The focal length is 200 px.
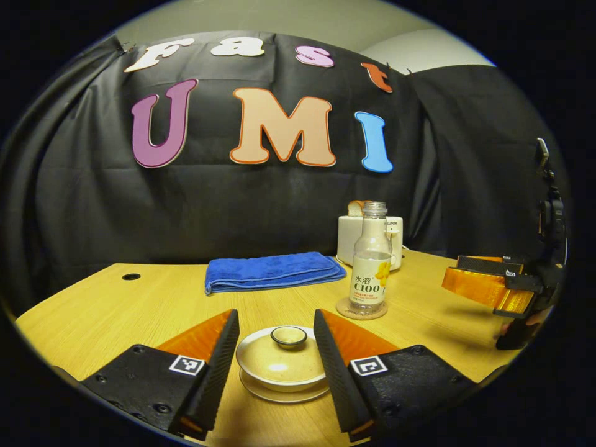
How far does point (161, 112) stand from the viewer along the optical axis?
41.4cm

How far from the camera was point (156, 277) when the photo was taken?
40.3cm

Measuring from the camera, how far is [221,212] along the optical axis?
54.4 cm

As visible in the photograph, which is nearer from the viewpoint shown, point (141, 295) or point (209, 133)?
point (141, 295)

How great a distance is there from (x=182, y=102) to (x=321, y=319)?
0.650 m

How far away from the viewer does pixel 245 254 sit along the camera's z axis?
59.2 cm

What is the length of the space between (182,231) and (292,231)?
339mm

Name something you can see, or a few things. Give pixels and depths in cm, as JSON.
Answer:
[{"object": "folded blue towel", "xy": [272, 272], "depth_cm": 46.6}, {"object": "lid", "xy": [282, 358], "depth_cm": 10.8}]

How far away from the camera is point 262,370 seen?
97 millimetres

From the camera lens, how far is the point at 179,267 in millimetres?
513

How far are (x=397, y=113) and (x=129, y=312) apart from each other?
1.117 metres

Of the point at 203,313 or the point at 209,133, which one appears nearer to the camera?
the point at 203,313

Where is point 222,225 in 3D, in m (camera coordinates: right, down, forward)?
(-0.221, 0.007, 0.553)

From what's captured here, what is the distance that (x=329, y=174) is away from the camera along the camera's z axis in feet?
2.052

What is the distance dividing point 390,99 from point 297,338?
1.008m

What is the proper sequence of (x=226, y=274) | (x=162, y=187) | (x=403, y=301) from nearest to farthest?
(x=403, y=301), (x=226, y=274), (x=162, y=187)

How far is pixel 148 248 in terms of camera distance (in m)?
0.486

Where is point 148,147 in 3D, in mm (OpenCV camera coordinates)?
(-433, -265, 426)
